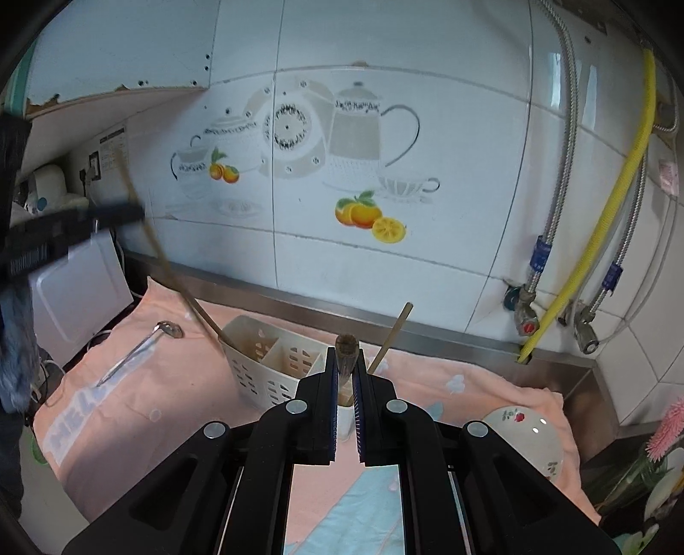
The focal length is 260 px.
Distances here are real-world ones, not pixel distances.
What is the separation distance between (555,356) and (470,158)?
0.372 m

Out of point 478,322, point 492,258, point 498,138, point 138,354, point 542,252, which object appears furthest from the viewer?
point 138,354

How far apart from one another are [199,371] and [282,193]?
347 mm

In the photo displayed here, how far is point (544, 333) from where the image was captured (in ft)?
1.129

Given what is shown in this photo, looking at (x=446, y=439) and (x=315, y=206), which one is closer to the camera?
(x=446, y=439)

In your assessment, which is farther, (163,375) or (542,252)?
(163,375)

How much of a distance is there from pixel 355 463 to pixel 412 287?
10.87 inches

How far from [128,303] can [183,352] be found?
271mm

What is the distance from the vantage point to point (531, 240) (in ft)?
0.934

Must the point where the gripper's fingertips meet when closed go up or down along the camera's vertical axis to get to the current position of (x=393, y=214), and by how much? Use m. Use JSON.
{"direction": "up", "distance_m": 0.136}

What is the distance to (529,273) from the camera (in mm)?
307

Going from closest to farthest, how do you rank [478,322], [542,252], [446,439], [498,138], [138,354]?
[446,439] < [498,138] < [542,252] < [478,322] < [138,354]

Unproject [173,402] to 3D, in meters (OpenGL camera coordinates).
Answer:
(-0.289, -0.193, -0.357)

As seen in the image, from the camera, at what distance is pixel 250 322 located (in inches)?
14.02

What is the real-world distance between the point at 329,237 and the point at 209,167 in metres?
0.241

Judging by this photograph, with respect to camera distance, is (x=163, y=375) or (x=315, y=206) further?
(x=163, y=375)

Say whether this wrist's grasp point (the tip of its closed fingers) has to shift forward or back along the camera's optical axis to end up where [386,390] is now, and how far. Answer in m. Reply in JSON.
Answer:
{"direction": "back", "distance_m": 0.039}

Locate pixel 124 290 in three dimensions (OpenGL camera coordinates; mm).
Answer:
(-552, 1, -502)

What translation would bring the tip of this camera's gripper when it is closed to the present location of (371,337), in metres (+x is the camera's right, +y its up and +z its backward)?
(0.048, -0.039, -0.292)

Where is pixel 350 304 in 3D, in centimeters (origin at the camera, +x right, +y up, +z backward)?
(1.6, -2.3, -43.3)

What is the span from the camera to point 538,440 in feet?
0.985

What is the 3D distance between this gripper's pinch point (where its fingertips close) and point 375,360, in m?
0.156

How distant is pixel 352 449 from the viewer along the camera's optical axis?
1.111ft

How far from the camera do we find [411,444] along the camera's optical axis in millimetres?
60

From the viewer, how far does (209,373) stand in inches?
16.53

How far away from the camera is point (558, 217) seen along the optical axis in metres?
0.222

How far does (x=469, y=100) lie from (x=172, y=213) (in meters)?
0.548
